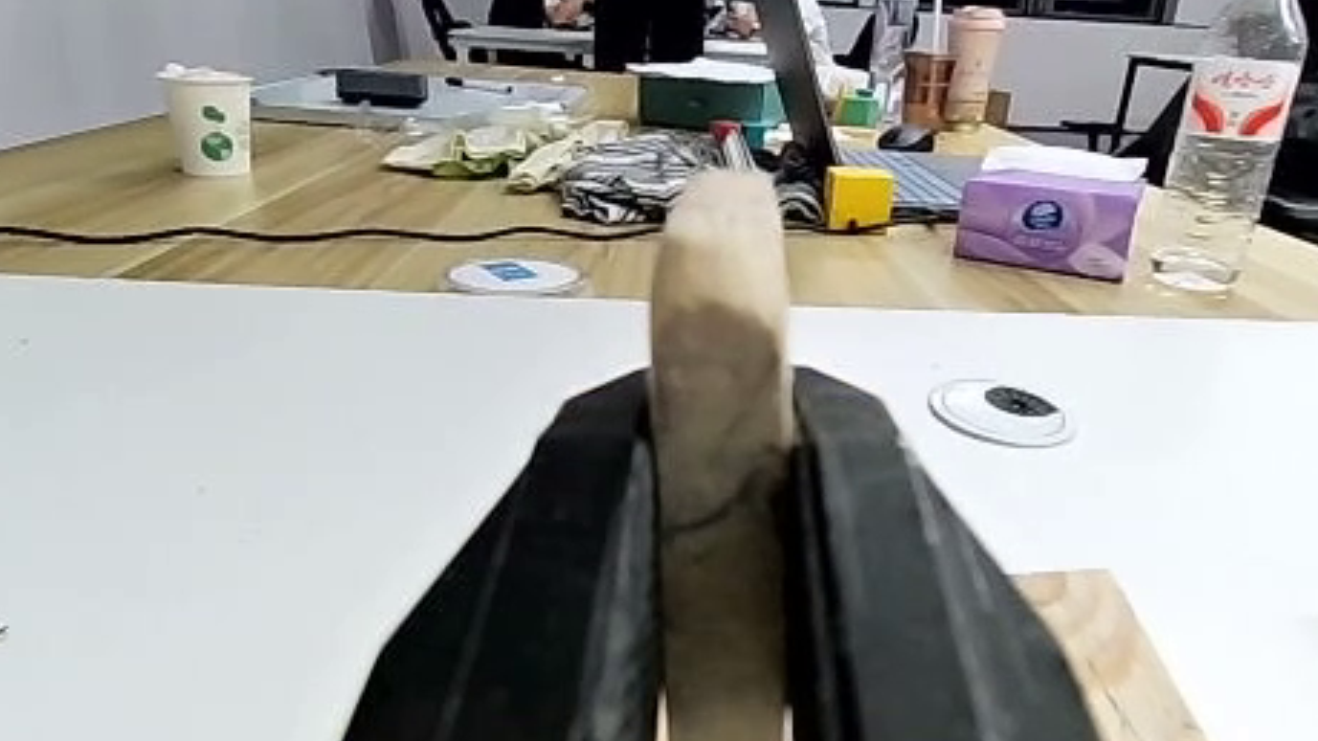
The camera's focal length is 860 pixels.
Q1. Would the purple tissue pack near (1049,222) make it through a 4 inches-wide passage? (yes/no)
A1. yes

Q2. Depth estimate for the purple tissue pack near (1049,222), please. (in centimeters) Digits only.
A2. 52.7

